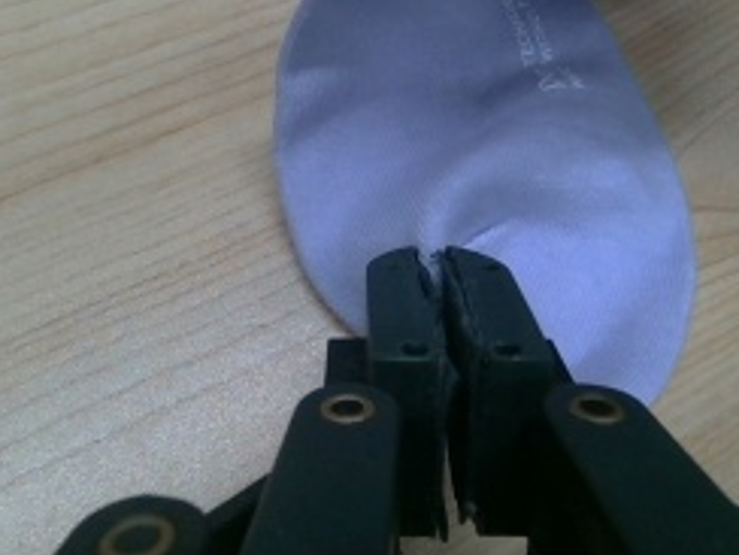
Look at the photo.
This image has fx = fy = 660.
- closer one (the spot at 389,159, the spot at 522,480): the spot at 522,480
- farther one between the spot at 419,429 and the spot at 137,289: the spot at 137,289
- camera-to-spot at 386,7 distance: 11.3 cm
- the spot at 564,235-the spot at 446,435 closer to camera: the spot at 446,435
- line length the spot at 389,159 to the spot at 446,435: 5.0 cm
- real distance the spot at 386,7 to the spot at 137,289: 6.6 cm
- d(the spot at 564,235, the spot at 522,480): 4.6 cm
